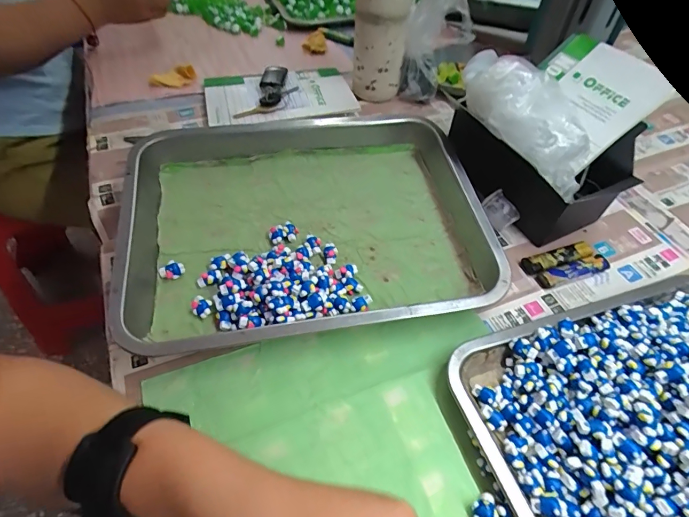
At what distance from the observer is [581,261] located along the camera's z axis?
430 millimetres

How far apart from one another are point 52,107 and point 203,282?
73.8cm

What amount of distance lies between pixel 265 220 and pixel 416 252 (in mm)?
166

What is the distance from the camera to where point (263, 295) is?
14.34 inches

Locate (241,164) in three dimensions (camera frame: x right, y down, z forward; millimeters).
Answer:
(-127, -116, 503)

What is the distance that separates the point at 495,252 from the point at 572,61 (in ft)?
0.908

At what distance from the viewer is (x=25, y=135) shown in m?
0.881

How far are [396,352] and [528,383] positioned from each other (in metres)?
0.110

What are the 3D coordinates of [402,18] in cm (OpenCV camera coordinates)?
(7.0, -29.1, 49.6)

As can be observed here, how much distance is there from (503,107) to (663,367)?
27.0 cm

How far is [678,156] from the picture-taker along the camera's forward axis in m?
0.570

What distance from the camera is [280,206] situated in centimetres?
45.3

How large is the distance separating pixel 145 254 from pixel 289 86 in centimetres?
31.0

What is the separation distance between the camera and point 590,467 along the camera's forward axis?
11.32 inches

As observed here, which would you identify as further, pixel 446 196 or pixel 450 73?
pixel 450 73

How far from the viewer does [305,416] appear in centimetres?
32.8

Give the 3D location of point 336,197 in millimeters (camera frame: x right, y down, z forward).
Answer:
(-9, -72, 484)

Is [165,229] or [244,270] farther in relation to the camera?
[165,229]

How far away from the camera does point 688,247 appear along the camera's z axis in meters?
0.464

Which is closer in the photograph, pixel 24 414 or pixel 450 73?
pixel 24 414

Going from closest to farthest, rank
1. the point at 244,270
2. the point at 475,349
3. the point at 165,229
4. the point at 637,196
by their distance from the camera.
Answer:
the point at 475,349 < the point at 244,270 < the point at 165,229 < the point at 637,196

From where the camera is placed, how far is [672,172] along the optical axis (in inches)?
21.53

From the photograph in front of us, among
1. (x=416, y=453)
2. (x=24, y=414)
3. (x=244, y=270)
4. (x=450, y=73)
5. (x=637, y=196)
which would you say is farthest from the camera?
(x=450, y=73)
